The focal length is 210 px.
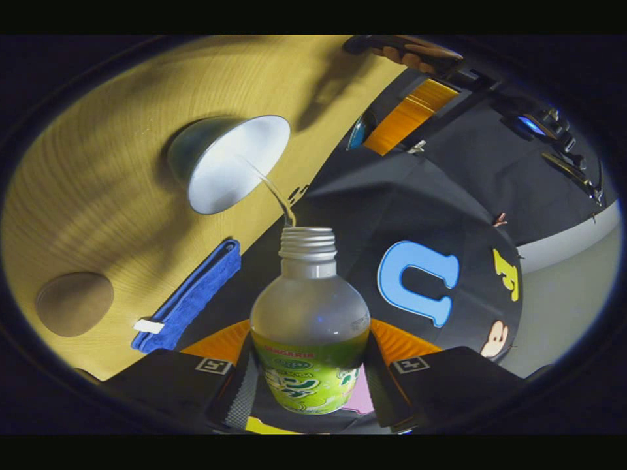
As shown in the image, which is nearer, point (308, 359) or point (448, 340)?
point (308, 359)

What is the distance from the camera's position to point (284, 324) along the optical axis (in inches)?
3.12

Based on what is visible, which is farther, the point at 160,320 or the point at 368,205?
the point at 368,205

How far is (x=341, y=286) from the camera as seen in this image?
0.093m

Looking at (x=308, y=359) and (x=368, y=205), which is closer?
(x=308, y=359)

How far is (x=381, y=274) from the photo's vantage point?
535mm

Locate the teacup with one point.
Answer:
(230, 164)

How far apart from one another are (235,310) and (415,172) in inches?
28.11

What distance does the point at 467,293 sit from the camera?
19.86 inches

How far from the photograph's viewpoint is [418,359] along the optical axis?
65mm

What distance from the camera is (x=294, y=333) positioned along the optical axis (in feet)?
0.251

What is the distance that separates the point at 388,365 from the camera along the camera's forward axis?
0.068 metres

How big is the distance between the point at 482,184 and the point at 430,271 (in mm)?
442

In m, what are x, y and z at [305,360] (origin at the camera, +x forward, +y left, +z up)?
(0.076, 0.003, -0.063)

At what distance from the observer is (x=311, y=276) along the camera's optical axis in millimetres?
90

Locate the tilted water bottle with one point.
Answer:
(309, 327)

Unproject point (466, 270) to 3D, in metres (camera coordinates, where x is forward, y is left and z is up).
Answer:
(0.524, -0.490, -0.125)

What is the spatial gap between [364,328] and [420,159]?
2.367ft

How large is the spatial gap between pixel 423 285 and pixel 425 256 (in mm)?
98
